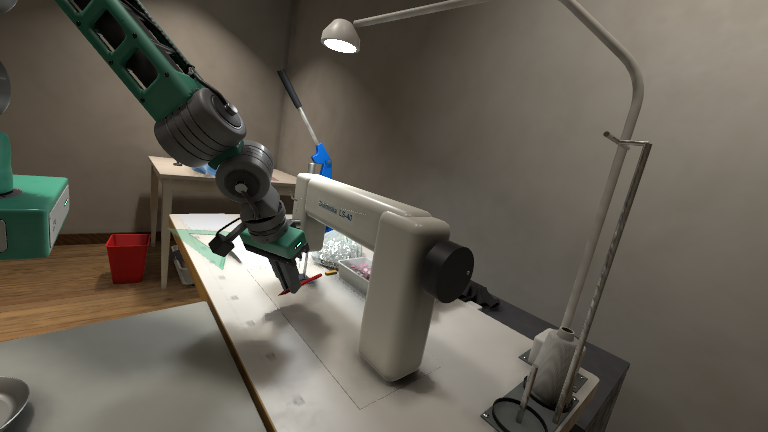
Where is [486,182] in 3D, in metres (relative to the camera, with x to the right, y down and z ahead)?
(0.475, -0.155, 1.412)

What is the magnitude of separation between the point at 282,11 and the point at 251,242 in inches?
125.43

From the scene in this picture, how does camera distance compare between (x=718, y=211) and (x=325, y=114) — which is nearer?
(x=718, y=211)

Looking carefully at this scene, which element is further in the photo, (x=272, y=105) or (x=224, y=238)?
(x=272, y=105)

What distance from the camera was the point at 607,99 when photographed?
1064 millimetres

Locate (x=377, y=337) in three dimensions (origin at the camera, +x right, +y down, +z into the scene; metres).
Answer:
(-0.010, 0.185, 0.465)

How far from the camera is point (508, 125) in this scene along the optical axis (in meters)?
1.333

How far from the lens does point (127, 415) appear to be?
0.352 meters

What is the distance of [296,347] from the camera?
1.657 ft

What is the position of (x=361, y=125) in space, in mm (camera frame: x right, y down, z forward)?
(-158, -634, 2131)

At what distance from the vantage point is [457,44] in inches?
60.31

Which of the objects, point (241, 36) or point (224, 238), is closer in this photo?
point (224, 238)

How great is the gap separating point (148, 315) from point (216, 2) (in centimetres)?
300.2

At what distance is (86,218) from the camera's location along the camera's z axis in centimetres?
239.4

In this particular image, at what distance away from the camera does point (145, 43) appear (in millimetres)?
359

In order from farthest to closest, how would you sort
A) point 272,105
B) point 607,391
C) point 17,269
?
point 272,105
point 17,269
point 607,391

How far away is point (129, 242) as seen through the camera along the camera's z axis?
6.858 feet

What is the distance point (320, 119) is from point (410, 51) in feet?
3.452

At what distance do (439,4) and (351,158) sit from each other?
1.667 metres

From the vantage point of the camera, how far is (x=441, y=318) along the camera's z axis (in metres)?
0.685

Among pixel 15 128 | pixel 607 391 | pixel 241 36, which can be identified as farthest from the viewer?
pixel 241 36

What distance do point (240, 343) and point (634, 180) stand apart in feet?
1.976

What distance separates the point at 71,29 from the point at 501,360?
321.9 centimetres
